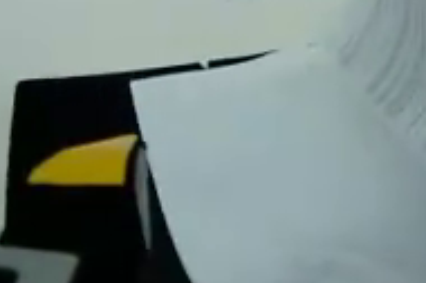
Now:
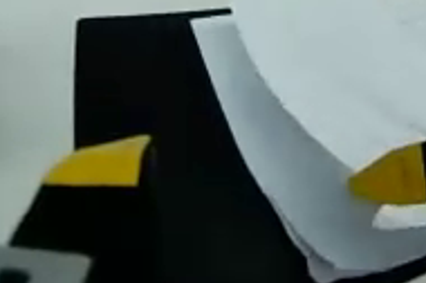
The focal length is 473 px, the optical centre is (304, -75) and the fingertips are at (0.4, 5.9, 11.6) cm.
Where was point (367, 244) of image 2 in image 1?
out of view
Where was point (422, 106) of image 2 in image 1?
[369, 175]
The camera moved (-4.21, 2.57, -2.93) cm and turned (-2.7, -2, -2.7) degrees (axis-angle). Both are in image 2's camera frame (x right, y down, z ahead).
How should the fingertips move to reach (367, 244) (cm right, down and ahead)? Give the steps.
Same point in image 1: out of view, so can't triangulate
Estimated depth: about 22.1 cm
Right of the camera: about 3.5 cm
Down from the camera: about 18.0 cm
Offset = (right, down, depth) - fingertips = (3.5, 18.0, 22.1) - (0.4, 5.9, 11.6) = (3.1, 12.1, 10.5) cm
Would the fingertips close on that exact spot? no
